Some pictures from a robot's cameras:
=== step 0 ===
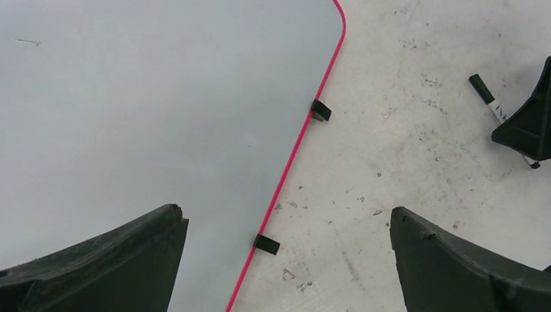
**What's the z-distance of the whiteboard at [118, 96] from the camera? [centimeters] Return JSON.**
{"answer_cm": 39.5}

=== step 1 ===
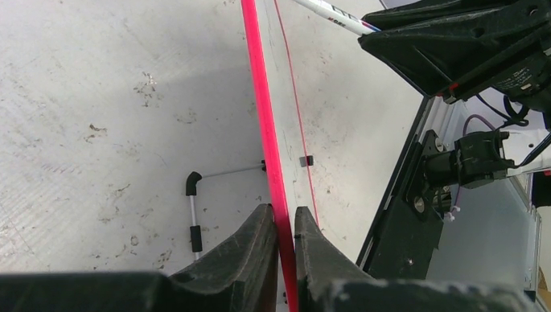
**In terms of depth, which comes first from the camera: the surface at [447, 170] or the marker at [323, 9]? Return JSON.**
{"answer": "marker at [323, 9]"}

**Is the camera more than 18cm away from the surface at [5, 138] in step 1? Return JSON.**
{"answer": true}

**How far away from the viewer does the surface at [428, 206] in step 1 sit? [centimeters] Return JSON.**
{"answer_cm": 62.2}

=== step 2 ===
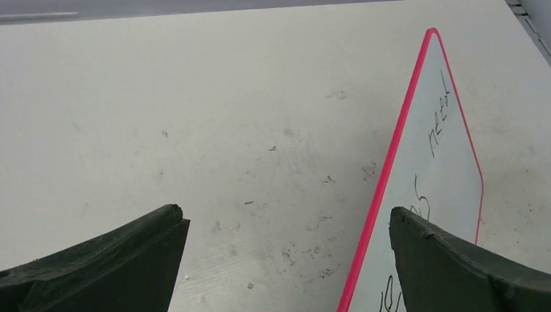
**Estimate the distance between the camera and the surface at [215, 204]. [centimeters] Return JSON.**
{"answer_cm": 47.4}

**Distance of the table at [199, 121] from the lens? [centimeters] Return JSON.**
{"answer_cm": 53.0}

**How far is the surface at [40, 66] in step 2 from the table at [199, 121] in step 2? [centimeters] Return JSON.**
{"answer_cm": 24.3}

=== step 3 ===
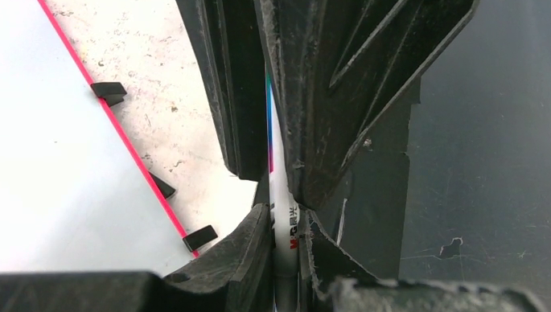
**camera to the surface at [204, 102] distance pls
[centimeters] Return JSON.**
{"answer_cm": 36.3}

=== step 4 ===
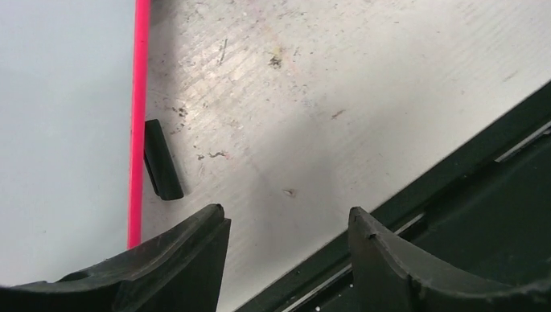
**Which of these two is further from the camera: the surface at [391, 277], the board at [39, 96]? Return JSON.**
{"answer": "board at [39, 96]"}

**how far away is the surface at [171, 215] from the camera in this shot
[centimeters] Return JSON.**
{"answer_cm": 19.3}

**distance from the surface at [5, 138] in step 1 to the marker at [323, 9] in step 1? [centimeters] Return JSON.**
{"answer_cm": 26.8}

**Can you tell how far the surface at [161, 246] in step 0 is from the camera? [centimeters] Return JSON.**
{"answer_cm": 12.6}

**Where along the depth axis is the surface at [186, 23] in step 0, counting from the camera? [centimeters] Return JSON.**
{"answer_cm": 42.6}

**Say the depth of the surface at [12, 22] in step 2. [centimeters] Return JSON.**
{"answer_cm": 56.9}

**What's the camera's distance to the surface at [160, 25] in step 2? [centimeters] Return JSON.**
{"answer_cm": 60.2}

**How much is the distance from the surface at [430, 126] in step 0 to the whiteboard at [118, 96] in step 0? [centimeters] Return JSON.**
{"answer_cm": 36.5}

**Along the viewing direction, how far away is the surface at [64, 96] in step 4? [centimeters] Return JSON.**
{"answer_cm": 18.3}

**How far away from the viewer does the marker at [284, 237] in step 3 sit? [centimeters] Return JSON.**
{"answer_cm": 11.4}

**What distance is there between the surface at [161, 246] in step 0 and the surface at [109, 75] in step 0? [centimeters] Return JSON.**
{"answer_cm": 33.3}

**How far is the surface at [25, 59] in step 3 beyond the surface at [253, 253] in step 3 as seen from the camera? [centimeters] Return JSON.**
{"answer_cm": 19.4}

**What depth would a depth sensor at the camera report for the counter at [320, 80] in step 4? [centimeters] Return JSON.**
{"answer_cm": 18.4}

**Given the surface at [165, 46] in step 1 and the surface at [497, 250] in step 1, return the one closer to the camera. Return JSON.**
{"answer": "surface at [165, 46] in step 1"}

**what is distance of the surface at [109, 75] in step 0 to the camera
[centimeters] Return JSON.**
{"answer_cm": 40.1}

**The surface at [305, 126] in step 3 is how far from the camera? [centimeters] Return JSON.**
{"answer_cm": 8.8}

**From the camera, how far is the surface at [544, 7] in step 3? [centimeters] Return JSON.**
{"answer_cm": 53.8}

